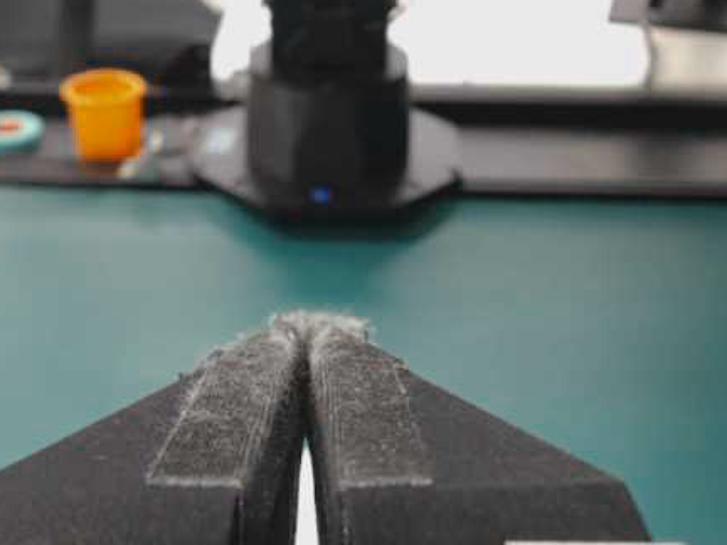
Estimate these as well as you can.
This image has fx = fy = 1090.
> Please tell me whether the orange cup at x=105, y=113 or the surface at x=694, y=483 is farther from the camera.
The orange cup at x=105, y=113
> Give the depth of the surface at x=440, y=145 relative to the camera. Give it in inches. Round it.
31 in
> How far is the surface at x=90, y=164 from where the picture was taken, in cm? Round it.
79 cm
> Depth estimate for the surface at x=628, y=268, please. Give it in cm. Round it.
71 cm
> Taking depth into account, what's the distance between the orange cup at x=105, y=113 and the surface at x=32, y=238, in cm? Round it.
11 cm
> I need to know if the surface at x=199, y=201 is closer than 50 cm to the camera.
No
